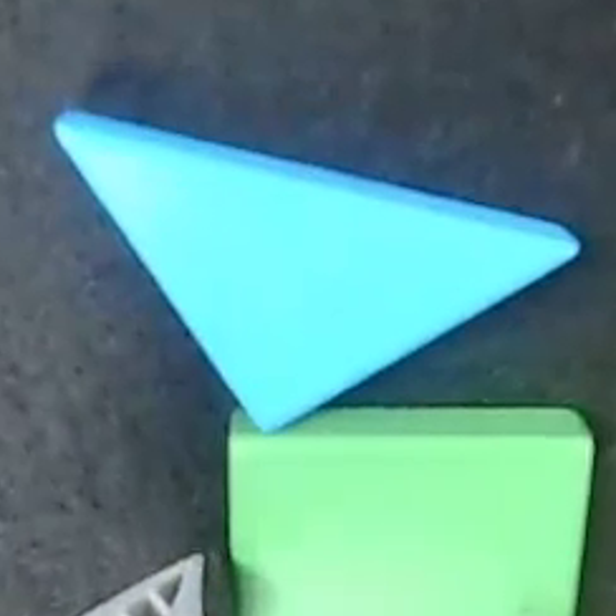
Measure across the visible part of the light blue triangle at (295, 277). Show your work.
Physical span ≈ 2.5 cm
Opposite edges: (260, 427), (321, 169)
Span in pixels = √((321 - 260)² + (427 - 169)²) = 265 px
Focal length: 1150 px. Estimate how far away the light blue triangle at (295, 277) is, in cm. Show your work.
Distance from the camera = focal length · physical span / span in pixels = 1150 · 2.5 / 265 = 10.8 cm
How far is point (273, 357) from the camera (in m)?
0.105
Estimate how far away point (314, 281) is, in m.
0.101
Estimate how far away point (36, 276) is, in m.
0.101
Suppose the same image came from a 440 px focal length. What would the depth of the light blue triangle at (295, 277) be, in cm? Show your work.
Distance from the camera = focal length · physical span / span in pixels = 440 · 2.5 / 265 = 4.2 cm
